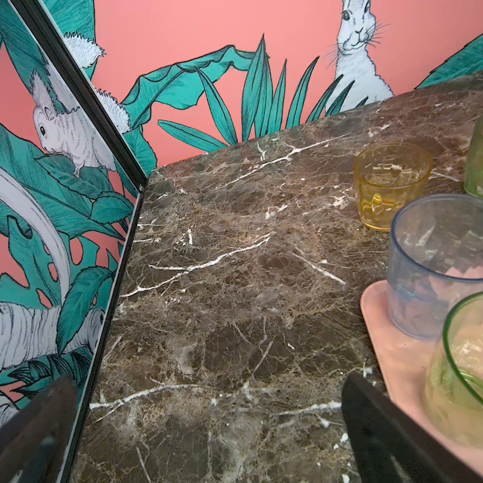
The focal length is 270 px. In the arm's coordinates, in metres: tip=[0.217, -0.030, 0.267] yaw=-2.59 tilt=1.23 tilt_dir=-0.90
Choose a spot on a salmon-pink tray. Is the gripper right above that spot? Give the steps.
Salmon-pink tray: at (405, 351)
Spot straight below the gripper: (285, 462)
Error right in the picture ≈ 0.147 m
Error up in the picture ≈ 0.082 m
Picture right, in the arm's axes = (cos(yaw), sin(yaw)) = (cos(-2.59), sin(-2.59)) = (-0.852, -0.524)
Picture up, in the arm's axes = (-sin(yaw), cos(yaw)) = (0.524, -0.852)
Move = error right · picture right + error up · picture up = 0.147 · (-0.852, -0.524) + 0.082 · (0.524, -0.852) = (-0.082, -0.147) m
Target = tip + move = (0.217, -0.030) + (-0.082, -0.147) = (0.135, -0.177) m
Distance to move = √((-0.082)² + (-0.147)²) = 0.168 m
Lined up (within 0.02 m)? 0.168 ≥ 0.02, so no
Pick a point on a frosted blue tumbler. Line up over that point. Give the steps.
Frosted blue tumbler: at (467, 227)
Spot straight below the gripper: (285, 462)
Error right in the picture ≈ 0.196 m
Error up in the picture ≈ 0.133 m
Picture right, in the arm's axes = (cos(yaw), sin(yaw)) = (cos(-2.59), sin(-2.59)) = (-0.852, -0.524)
Picture up, in the arm's axes = (-sin(yaw), cos(yaw)) = (0.524, -0.852)
Move = error right · picture right + error up · picture up = 0.196 · (-0.852, -0.524) + 0.133 · (0.524, -0.852) = (-0.097, -0.216) m
Target = tip + move = (0.217, -0.030) + (-0.097, -0.216) = (0.120, -0.246) m
Distance to move = √((-0.097)² + (-0.216)²) = 0.237 m
Lined up before the move (within 0.02 m)? 0.237 ≥ 0.02, so no
